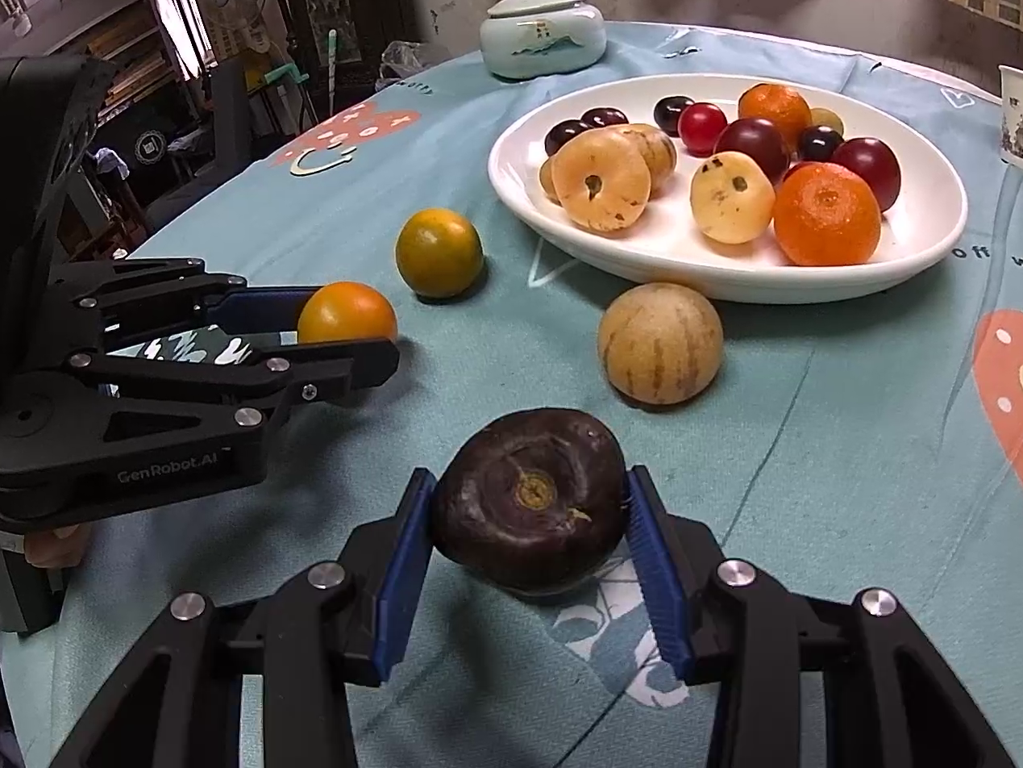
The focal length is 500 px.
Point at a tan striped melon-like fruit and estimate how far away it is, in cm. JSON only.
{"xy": [659, 335], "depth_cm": 14.4}
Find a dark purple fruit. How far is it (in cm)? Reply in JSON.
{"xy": [529, 502], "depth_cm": 10.7}
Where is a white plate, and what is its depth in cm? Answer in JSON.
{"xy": [923, 226], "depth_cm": 17.7}
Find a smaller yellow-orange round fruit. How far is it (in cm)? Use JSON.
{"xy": [340, 310], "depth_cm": 16.4}
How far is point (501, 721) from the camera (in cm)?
9.9
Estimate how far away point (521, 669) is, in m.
0.109
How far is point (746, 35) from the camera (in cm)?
51.3
